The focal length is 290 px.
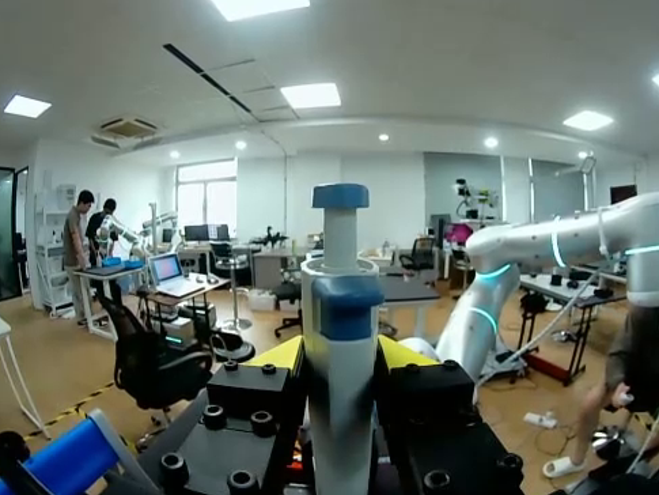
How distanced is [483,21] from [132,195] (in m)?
5.866

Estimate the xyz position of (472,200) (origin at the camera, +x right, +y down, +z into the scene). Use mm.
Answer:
(1194, -382, 2187)

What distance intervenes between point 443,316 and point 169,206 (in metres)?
5.693

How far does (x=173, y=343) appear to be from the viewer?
2.271m

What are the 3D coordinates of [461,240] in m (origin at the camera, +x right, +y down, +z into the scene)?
(2.411, -0.115, 4.906)

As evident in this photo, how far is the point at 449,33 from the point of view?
1.569 meters

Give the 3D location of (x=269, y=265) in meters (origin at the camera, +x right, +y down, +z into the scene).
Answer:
(-0.837, 0.262, 3.991)

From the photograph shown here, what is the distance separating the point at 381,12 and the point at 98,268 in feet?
11.612

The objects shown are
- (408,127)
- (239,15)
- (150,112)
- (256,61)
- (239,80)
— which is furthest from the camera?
(408,127)

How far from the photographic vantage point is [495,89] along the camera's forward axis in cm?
236.1

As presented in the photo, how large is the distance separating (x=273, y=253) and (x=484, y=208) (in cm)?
285.6

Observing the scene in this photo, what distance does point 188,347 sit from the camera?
2354mm

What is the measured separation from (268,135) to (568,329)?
4.923 m

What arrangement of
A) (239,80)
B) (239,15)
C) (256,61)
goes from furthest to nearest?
(239,80)
(256,61)
(239,15)

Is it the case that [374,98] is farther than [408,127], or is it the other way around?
[408,127]

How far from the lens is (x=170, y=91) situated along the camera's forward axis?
237.1 centimetres

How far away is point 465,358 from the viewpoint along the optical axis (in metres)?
0.437

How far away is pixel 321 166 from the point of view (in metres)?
5.216

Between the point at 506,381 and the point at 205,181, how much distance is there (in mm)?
5885

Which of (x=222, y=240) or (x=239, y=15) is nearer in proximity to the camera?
(x=239, y=15)

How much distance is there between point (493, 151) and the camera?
15.206ft

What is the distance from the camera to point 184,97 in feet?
8.416
